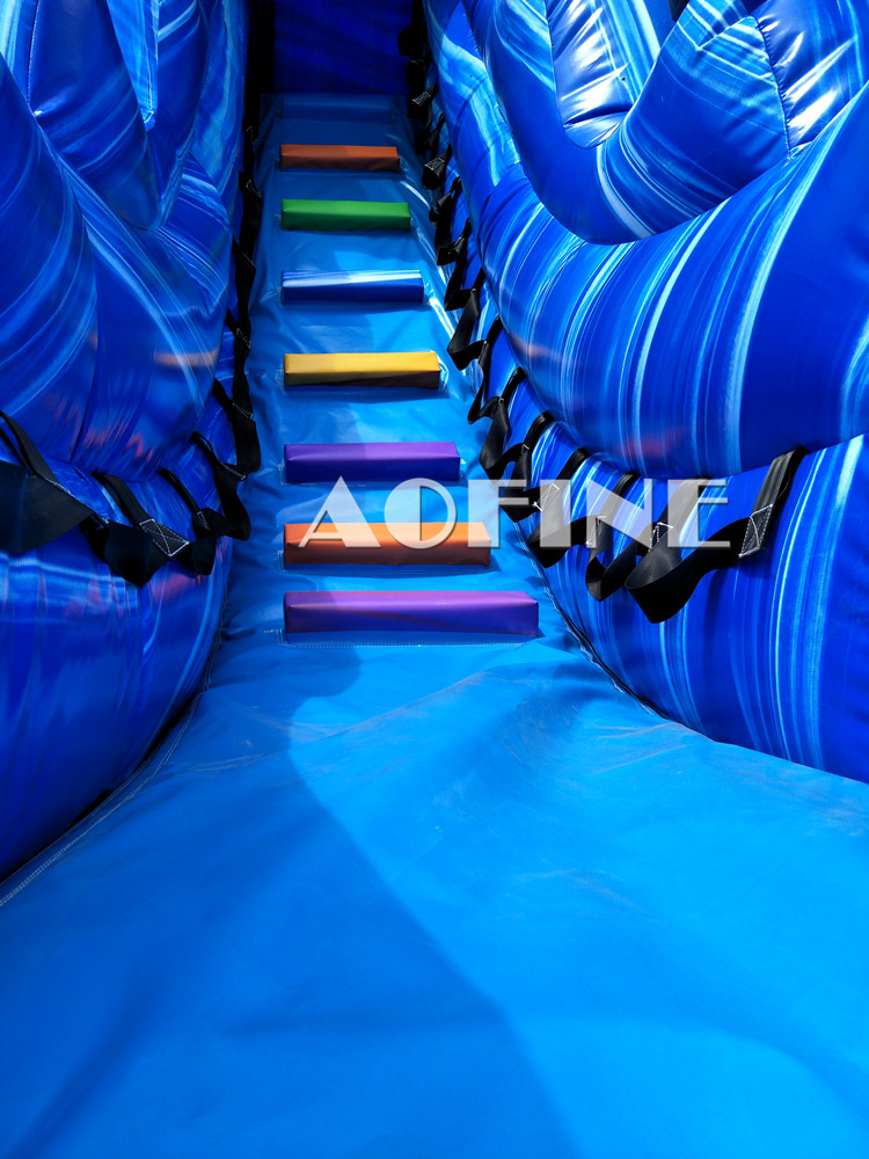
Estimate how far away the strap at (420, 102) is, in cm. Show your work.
Endpoints: (432, 84), (417, 119)
Real span ~ 18.6 cm
Span in pixels = sqrt((432 - 417)**2 + (119 - 84)**2) = 38 px
Focal length ~ 800 px
Distance from the camera = focal length * real span / span in pixels = 800 * 18.6 / 38 = 391.6 cm
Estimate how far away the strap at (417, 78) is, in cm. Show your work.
Endpoints: (418, 58), (414, 97)
Real span ~ 19.9 cm
Span in pixels = sqrt((418 - 414)**2 + (97 - 58)**2) = 39 px
Distance from the camera = focal length * real span / span in pixels = 800 * 19.9 / 39 = 408.2 cm
